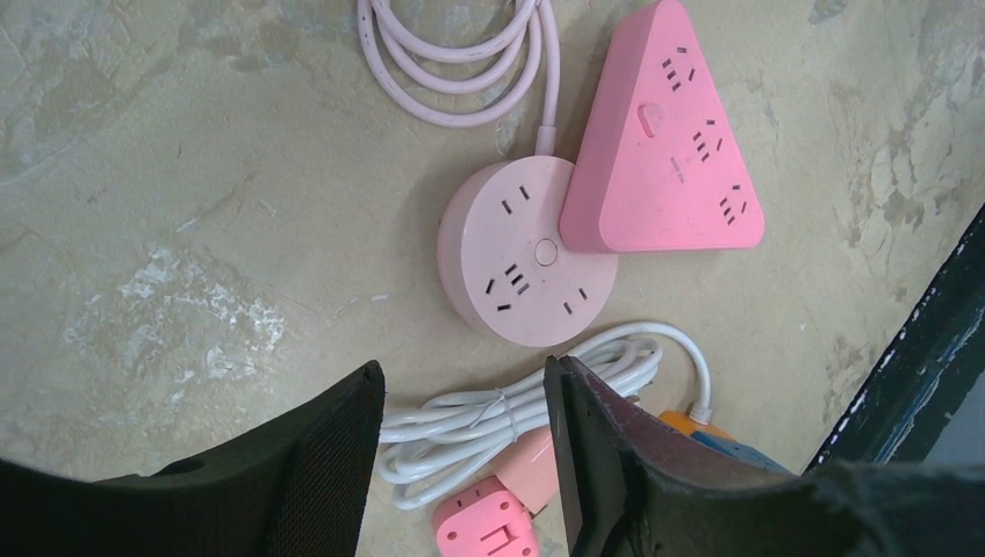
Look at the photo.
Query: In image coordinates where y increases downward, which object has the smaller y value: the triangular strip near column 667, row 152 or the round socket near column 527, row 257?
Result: The triangular strip.
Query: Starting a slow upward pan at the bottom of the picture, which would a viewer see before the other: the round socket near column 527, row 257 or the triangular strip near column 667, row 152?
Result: The round socket.
